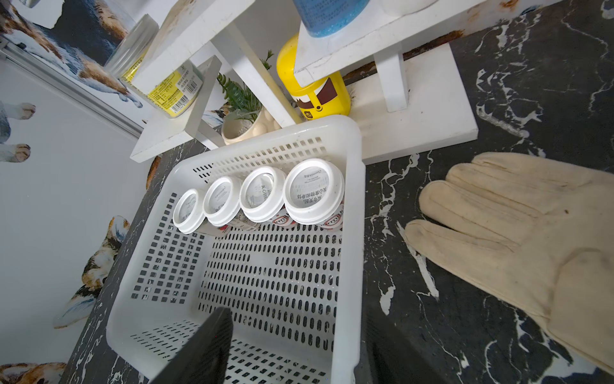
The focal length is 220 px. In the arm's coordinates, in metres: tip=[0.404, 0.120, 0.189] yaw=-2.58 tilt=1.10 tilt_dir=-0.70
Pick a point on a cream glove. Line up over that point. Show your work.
Cream glove: at (515, 232)
Going straight down, the gripper lands at: (348, 324)
Gap right in the image ≈ 0.131 m
Gap up in the image ≈ 0.070 m
Image right, in the arm's axes = (cos(yaw), sin(yaw)) = (cos(-2.58), sin(-2.58)) = (-0.846, -0.533)
Image up, in the arm's axes = (-sin(yaw), cos(yaw)) = (0.533, -0.846)
Move = gap right × image right + gap up × image up = 0.131 × (-0.846, -0.533) + 0.070 × (0.533, -0.846) = (-0.074, -0.129) m
Target = tip + move = (0.404, 0.120) + (-0.074, -0.129) = (0.330, -0.009) m
Distance to move = √((-0.074)² + (-0.129)²) = 0.149 m
Already lined up (within 0.02 m)? 0.149 ≥ 0.02, so no
